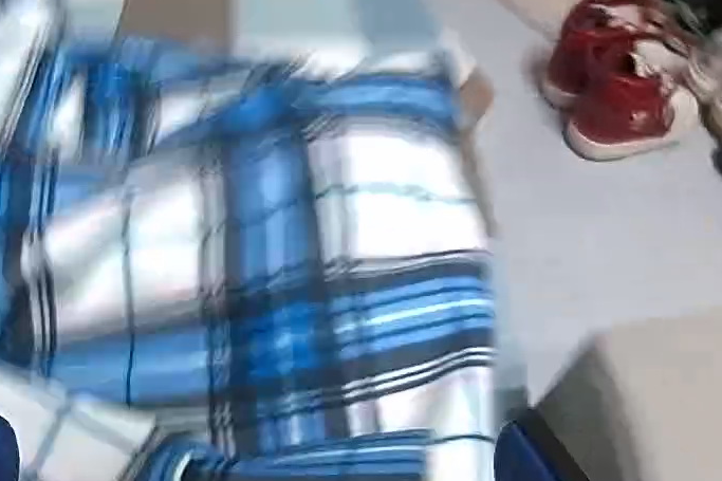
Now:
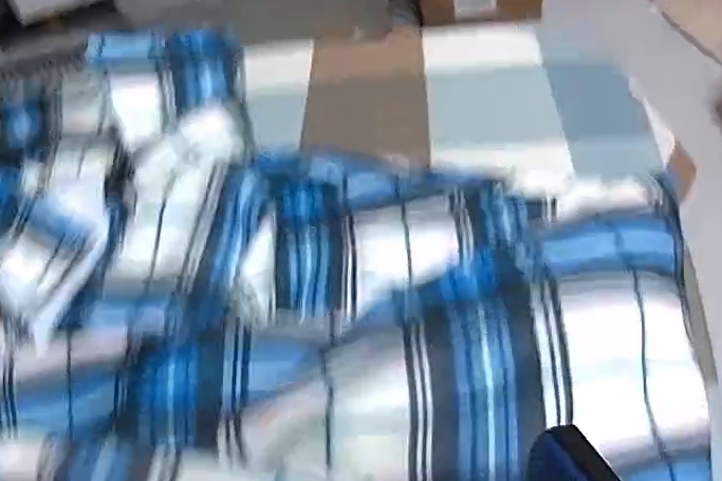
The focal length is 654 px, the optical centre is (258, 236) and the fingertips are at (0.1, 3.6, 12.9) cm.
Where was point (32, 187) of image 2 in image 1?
out of view
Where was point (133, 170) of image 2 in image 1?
out of view
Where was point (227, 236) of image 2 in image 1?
[42, 102]
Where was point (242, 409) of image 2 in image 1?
[47, 220]
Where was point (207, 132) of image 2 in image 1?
[28, 16]
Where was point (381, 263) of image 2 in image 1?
[179, 117]
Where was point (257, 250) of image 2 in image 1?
[67, 106]
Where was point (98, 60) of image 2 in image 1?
out of view
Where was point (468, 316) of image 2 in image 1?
[253, 140]
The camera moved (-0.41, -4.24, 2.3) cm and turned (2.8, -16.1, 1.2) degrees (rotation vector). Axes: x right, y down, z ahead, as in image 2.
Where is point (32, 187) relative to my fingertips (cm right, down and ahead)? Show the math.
In image 1: out of view, so can't triangulate
Depth by eye ≈ 29.2 cm
Right of the camera ≈ -10.6 cm
Down from the camera ≈ -2.3 cm
From the fingertips = (right, down, depth) - fingertips = (-10.6, -2.3, 29.2) - (0.1, 3.6, 12.9) = (-10.7, -5.9, 16.3) cm
If I closed now, would that point be between the fingertips? no
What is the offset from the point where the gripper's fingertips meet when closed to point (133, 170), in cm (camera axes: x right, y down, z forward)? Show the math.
In image 1: out of view, so can't triangulate
Depth by eye ≈ 28.2 cm
Right of the camera = (x - centre x) × depth / focal length = (133 - 258) × 28.2 / 654 = -5.4 cm
Down from the camera = (y - centre y) × depth / focal length = (170 - 236) × 28.2 / 654 = -2.8 cm
From the fingertips = (right, down, depth) - fingertips = (-5.4, -2.8, 28.2) - (0.1, 3.6, 12.9) = (-5.5, -6.4, 15.3) cm
If I closed now, would that point be between the fingertips? no
